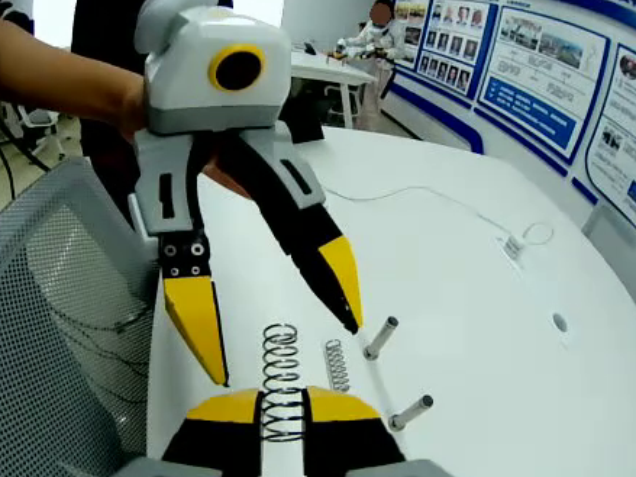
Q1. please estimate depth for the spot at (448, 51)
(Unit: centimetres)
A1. Approx. 266 cm.

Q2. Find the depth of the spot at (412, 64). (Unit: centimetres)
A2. Approx. 334 cm.

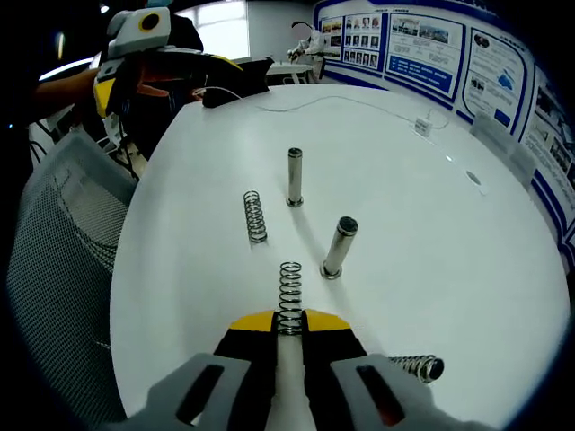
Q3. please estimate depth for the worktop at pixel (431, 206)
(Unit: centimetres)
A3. Approx. 19 cm.

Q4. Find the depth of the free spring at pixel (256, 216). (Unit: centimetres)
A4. Approx. 17 cm.

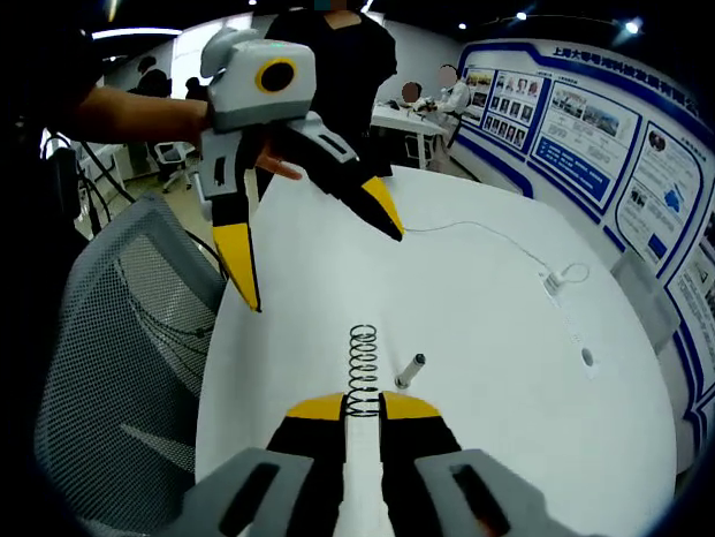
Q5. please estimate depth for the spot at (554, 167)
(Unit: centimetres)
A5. Approx. 171 cm.

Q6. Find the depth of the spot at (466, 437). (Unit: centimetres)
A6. Approx. 19 cm.

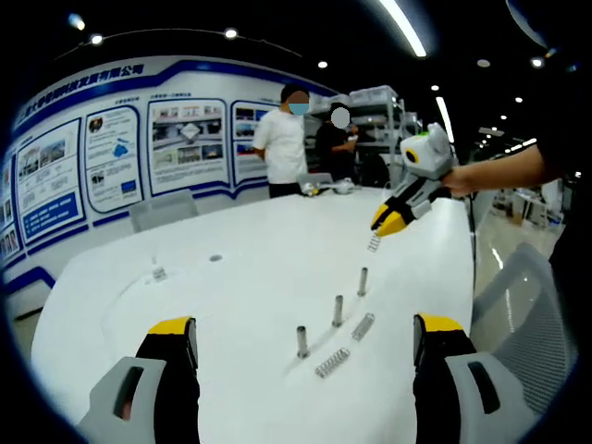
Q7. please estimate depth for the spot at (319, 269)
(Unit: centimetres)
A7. Approx. 45 cm.

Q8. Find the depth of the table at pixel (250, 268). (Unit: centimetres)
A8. Approx. 46 cm.

